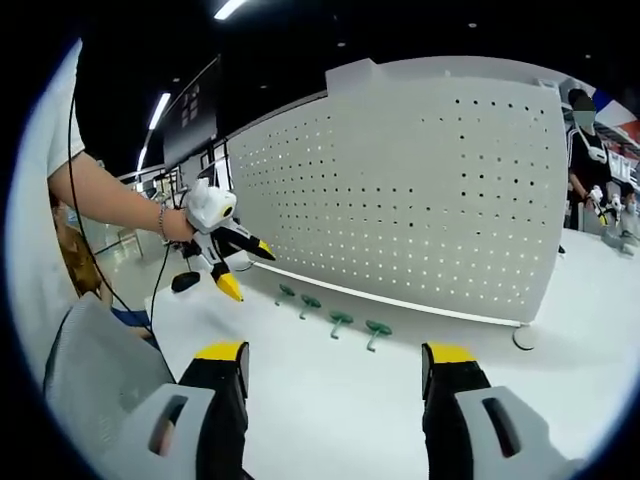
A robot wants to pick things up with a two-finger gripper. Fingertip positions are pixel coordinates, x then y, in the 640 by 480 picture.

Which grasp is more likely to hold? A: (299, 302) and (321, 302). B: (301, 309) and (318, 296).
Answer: B

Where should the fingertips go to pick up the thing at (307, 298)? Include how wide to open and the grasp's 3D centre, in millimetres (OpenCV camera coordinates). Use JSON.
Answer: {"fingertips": [[301, 308], [318, 297]], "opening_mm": 44, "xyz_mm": [-41, 110, 399]}

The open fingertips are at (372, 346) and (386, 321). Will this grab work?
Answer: Yes

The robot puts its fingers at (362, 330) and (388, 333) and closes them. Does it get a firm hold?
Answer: No

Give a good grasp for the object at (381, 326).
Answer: [[370, 344], [381, 321]]

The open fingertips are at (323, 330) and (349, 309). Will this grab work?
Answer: Yes

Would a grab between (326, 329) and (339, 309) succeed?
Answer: Yes

